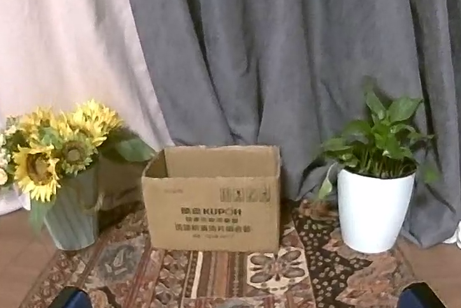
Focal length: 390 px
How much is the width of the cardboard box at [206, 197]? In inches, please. 9.0 in.
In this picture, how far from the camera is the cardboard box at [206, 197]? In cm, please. 64.3 cm.
